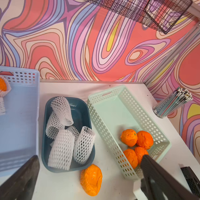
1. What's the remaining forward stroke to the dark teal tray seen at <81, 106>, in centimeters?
Around 35.0 centimeters forward.
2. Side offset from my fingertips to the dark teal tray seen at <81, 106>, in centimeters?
Around 3.7 centimeters to the left.
